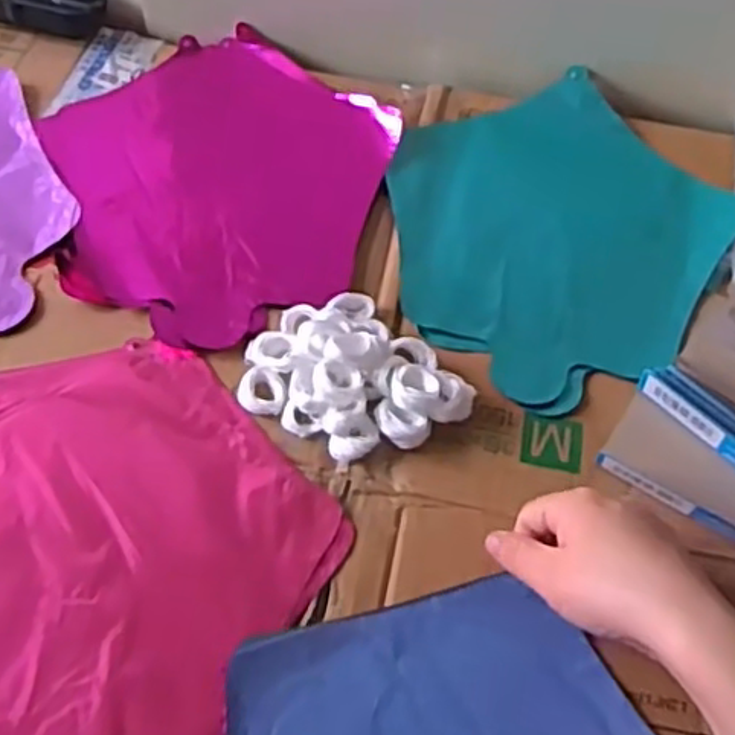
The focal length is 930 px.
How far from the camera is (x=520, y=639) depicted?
476mm

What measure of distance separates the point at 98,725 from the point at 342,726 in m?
0.116

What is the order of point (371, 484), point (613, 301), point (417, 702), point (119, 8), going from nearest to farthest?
point (417, 702), point (371, 484), point (613, 301), point (119, 8)

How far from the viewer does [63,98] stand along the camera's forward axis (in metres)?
0.667

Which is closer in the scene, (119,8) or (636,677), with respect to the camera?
(636,677)

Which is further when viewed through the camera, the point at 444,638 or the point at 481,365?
the point at 481,365

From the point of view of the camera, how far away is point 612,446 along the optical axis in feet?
1.744

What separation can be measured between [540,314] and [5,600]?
13.62 inches

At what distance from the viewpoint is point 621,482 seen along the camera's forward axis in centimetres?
52.5

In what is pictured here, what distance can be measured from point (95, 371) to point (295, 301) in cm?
12.9

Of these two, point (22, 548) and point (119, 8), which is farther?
point (119, 8)

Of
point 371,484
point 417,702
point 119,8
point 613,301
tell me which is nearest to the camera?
point 417,702

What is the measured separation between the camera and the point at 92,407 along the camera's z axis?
0.529m

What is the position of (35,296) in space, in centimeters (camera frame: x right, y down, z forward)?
(-20.7, -4.4, 56.9)

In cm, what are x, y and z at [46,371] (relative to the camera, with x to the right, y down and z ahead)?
(-19.1, 0.2, 54.5)

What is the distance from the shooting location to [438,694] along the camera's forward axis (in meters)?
0.461

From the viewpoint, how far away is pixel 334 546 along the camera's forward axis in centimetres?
49.2

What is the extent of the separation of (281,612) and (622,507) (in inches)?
6.92

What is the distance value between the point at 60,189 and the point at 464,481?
330 mm

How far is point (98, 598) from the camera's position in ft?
1.559

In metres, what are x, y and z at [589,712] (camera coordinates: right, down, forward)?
(0.107, 0.167, 0.462)

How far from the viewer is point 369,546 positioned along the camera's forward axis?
1.634ft

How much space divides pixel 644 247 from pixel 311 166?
0.748 feet
